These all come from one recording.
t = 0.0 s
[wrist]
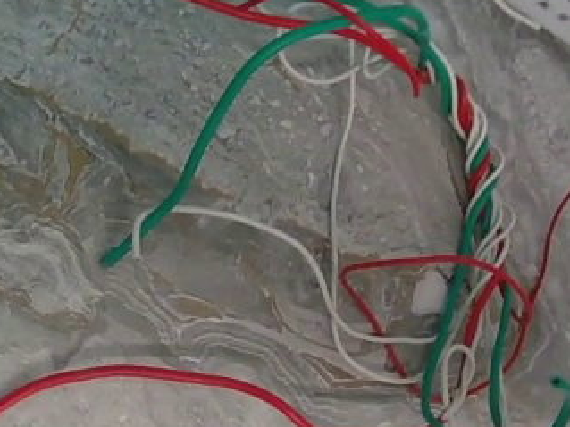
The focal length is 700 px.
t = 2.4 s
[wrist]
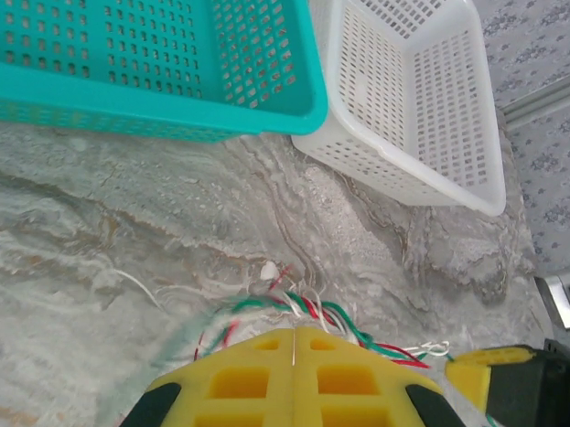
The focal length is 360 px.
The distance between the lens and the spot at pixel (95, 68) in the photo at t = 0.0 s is 0.202 m.
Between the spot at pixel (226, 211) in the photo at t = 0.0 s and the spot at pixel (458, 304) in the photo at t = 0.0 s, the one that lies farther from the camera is the spot at pixel (458, 304) in the photo at t = 0.0 s.
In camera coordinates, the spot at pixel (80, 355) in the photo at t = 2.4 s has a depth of 0.221 m.
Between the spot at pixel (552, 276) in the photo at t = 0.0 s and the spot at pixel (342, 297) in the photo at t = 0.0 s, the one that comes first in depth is the spot at pixel (342, 297) in the photo at t = 0.0 s.
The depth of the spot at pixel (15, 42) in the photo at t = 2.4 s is 0.243 m.
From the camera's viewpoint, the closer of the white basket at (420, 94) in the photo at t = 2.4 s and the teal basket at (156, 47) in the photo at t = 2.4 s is the teal basket.
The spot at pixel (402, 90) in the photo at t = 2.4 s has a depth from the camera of 0.522 m.
